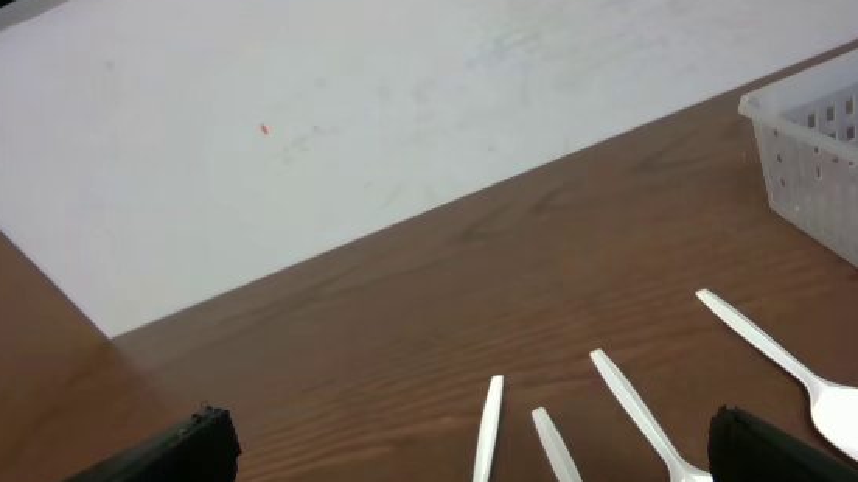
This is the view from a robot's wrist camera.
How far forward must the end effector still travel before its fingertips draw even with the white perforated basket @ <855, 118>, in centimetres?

28.9 centimetres

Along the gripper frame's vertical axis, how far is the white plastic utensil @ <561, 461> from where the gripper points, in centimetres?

down 14.7 centimetres

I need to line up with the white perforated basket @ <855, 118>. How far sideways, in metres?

right 0.274 metres

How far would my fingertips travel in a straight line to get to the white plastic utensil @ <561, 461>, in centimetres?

20.1 centimetres

